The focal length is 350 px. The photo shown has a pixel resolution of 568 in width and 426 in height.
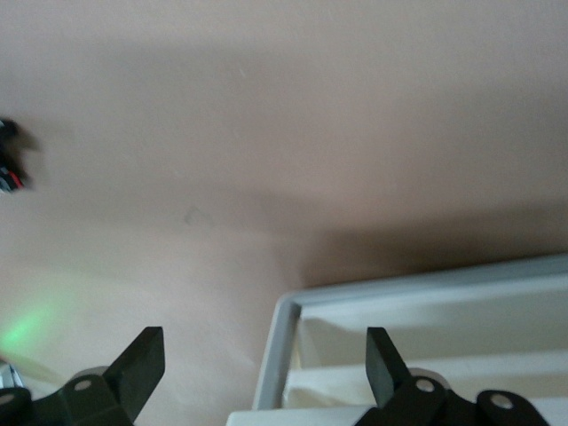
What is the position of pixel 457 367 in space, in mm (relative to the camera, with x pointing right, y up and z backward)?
(103, -91, -205)

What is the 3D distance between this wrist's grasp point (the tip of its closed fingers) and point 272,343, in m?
0.097

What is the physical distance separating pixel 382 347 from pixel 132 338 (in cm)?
34.9

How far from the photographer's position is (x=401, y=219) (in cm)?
25.4

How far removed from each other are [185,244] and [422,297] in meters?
0.202

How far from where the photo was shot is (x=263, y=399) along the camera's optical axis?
0.214 metres

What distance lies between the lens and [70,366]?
45.1 centimetres

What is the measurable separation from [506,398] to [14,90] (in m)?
0.352

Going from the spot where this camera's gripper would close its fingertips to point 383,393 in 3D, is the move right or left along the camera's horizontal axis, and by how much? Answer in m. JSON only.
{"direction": "right", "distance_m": 0.045}

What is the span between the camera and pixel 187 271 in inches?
12.69

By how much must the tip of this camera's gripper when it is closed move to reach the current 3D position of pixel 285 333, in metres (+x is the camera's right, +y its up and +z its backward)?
(0.009, -0.027, -0.098)

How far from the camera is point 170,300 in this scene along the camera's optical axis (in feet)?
1.140

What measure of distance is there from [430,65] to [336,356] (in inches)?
8.82

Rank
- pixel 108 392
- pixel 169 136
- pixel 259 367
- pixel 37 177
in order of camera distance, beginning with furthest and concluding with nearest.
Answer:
pixel 259 367 > pixel 37 177 > pixel 169 136 > pixel 108 392

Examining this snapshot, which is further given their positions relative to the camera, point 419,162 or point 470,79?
point 419,162

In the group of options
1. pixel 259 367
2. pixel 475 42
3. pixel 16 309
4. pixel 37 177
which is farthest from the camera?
pixel 16 309

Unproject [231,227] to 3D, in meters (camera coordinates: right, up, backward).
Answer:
(-0.046, -0.009, -0.288)

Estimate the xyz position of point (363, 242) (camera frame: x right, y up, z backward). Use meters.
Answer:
(0.060, -0.020, -0.271)

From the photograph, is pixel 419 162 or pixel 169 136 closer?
pixel 419 162

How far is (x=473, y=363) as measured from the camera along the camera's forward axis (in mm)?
205

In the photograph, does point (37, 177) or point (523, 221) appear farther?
point (37, 177)

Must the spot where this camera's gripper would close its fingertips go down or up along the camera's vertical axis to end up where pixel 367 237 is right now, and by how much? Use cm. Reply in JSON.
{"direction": "up", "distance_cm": 4.6}

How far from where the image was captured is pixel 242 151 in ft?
0.826

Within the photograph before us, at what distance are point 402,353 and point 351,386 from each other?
87mm

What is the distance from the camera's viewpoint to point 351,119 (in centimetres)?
22.6

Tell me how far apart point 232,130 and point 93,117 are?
111 mm

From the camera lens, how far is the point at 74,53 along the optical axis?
0.787ft
